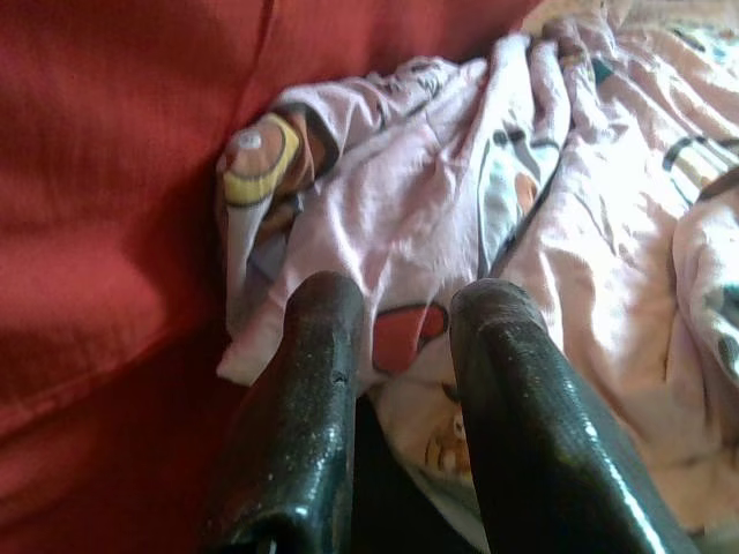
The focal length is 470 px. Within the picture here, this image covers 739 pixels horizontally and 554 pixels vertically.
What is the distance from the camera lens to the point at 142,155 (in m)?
0.185

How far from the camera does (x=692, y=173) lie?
45.0 centimetres

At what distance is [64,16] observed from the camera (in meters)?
0.124

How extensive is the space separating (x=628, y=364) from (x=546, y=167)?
158mm

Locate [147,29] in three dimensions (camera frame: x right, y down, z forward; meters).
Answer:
(-0.071, -0.081, 0.148)

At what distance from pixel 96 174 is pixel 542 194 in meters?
0.288

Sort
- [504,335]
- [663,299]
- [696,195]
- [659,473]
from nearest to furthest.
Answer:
[504,335]
[659,473]
[663,299]
[696,195]

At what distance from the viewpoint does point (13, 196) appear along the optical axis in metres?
0.146

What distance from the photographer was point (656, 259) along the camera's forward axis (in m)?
0.335

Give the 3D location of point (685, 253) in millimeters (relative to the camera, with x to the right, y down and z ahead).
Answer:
(214, -17, 308)

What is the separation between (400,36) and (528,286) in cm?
23.2

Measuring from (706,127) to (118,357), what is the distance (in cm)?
63.2

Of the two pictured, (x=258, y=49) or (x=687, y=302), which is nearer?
(x=258, y=49)

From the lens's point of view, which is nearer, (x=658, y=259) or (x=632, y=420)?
(x=632, y=420)

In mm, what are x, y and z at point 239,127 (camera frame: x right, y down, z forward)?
(-68, -80, 244)

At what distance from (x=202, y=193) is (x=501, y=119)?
0.230 meters

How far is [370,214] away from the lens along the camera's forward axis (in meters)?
0.276

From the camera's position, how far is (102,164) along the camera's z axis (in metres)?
0.170

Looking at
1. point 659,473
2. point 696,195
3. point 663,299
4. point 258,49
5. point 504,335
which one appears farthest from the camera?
point 696,195

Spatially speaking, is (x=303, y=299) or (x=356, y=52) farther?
(x=356, y=52)

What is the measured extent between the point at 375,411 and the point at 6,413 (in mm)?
227

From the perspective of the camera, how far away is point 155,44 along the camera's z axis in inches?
6.09

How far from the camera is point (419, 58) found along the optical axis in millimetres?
387
